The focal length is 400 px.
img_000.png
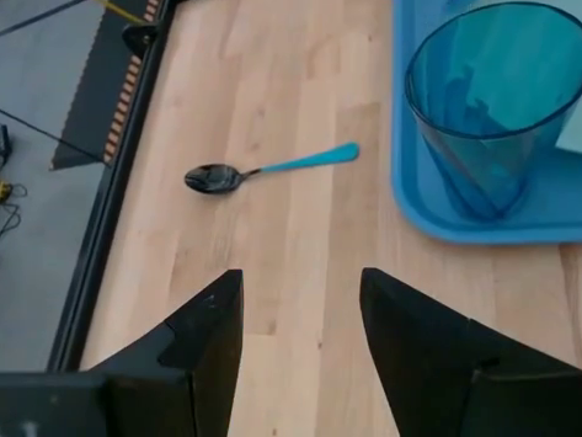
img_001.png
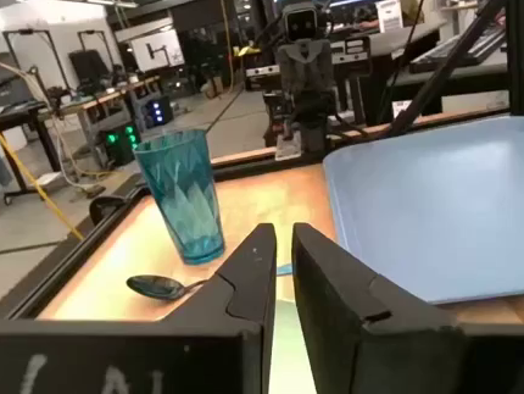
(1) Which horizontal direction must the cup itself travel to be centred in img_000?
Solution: left
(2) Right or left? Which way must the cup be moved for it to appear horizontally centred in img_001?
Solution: right
